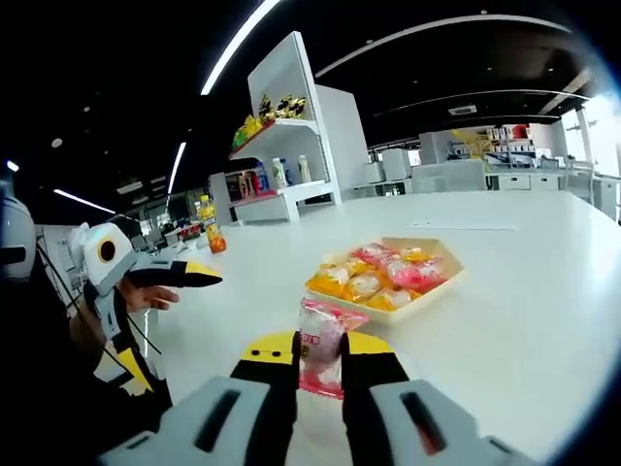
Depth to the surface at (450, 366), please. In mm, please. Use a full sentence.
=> The surface at (450, 366) is at a depth of 115 mm.
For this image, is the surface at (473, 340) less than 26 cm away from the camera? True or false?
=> True
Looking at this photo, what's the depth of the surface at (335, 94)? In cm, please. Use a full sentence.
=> The distance between the lens and the surface at (335, 94) is 284.4 cm.
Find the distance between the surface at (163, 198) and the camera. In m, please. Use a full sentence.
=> The surface at (163, 198) is at a depth of 4.977 m.
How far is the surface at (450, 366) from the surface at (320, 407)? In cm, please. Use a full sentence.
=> distance from the surface at (450, 366) to the surface at (320, 407) is roughly 11.0 cm
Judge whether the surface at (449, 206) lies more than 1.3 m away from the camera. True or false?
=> False
